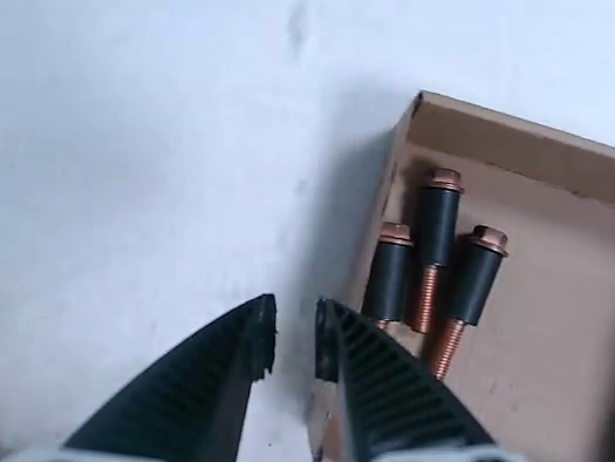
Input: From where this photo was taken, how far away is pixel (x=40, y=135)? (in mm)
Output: Pixel (x=40, y=135) is at a depth of 225 millimeters.
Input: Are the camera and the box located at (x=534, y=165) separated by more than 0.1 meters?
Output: yep
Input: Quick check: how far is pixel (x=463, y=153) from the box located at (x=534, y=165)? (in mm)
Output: The distance of pixel (x=463, y=153) from the box located at (x=534, y=165) is about 29 millimeters.
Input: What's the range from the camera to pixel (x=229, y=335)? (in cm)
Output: The distance between the lens and pixel (x=229, y=335) is 11.5 centimeters.
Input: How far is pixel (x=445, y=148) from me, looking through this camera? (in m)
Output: From where the picture was taken, pixel (x=445, y=148) is about 0.233 meters away.
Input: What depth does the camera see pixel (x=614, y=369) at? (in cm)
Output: Looking through the camera, pixel (x=614, y=369) is about 23.3 centimeters away.
